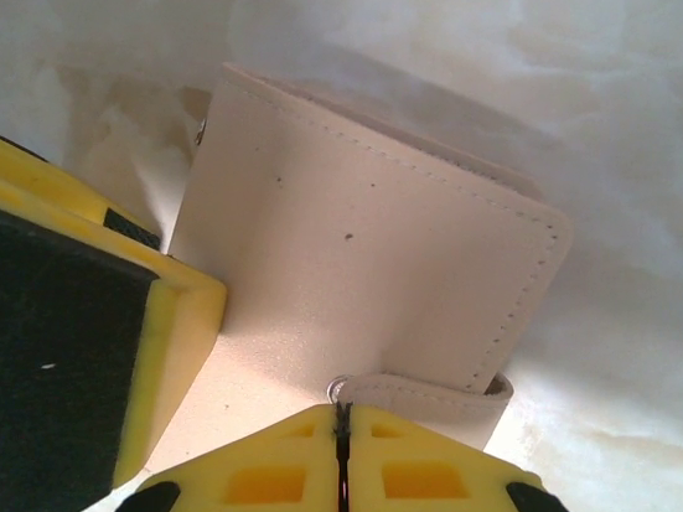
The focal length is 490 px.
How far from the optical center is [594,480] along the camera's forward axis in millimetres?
114

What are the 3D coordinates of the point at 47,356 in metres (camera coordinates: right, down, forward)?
(-0.038, 0.013, 0.062)

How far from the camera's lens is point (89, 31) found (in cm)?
11.9

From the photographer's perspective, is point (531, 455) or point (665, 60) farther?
point (531, 455)

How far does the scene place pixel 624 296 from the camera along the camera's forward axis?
0.102 m

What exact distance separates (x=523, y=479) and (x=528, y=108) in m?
0.070

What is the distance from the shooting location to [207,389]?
0.115 meters

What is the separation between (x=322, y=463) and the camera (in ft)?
0.226

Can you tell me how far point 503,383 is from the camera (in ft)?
0.347

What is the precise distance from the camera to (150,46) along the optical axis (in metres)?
0.116

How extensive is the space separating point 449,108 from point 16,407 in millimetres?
91

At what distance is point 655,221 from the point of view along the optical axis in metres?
0.097

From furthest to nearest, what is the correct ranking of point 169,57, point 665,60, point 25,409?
point 169,57 → point 665,60 → point 25,409

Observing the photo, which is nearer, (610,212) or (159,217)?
(610,212)

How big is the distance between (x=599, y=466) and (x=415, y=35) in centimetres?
10.6

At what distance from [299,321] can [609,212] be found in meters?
0.068

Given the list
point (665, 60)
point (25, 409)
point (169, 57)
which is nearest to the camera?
point (25, 409)

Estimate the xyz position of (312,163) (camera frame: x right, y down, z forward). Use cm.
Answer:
(-0.5, -1.8, 9.3)

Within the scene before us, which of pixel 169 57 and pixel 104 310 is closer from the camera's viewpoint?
pixel 104 310

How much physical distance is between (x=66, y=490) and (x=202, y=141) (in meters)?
0.067

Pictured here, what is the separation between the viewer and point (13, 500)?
0.216 ft

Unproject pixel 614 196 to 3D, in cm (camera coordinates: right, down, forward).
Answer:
(5.5, -1.2, 9.8)

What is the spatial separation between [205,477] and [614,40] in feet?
0.338
